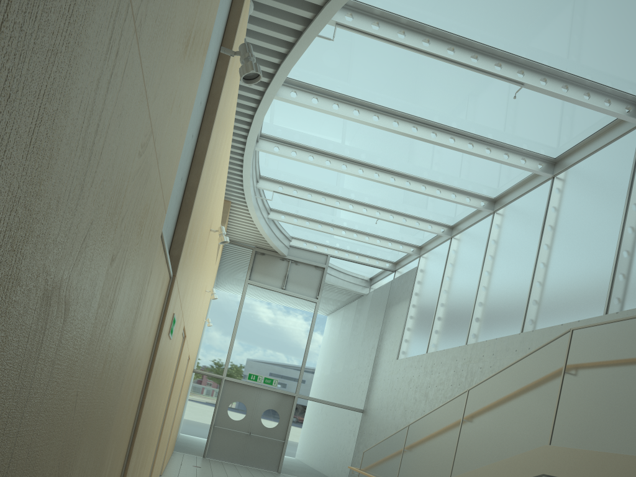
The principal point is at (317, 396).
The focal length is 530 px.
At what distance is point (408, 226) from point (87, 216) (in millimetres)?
11047

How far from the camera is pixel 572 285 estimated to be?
711 centimetres

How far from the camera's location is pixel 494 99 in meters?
6.89

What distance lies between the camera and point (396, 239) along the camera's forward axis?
42.3 ft

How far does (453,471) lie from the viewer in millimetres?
5845

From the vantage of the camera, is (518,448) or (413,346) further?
(413,346)

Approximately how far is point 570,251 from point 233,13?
5.76 metres

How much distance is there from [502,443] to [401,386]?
721 centimetres

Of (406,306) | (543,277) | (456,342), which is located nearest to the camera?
(543,277)

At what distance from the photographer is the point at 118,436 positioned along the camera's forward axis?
8.34ft

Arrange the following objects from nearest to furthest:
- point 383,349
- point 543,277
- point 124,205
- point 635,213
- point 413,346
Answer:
point 124,205 < point 635,213 < point 543,277 < point 413,346 < point 383,349

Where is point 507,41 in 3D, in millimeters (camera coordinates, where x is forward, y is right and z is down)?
(5835, 2098, -3920)

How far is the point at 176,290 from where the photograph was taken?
3.34m

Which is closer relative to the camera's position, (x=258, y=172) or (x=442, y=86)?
(x=442, y=86)

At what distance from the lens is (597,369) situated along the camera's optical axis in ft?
13.3

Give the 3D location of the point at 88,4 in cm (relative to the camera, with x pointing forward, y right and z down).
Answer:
(78, -34, -58)

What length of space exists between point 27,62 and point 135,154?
0.72m

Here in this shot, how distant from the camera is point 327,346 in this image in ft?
47.2

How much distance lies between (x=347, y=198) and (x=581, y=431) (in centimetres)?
824

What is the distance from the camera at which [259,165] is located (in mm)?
10046

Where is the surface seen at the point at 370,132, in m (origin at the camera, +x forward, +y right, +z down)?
(8.21, 0.82, -4.10)

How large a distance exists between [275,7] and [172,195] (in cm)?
393

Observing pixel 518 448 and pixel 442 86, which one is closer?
pixel 518 448
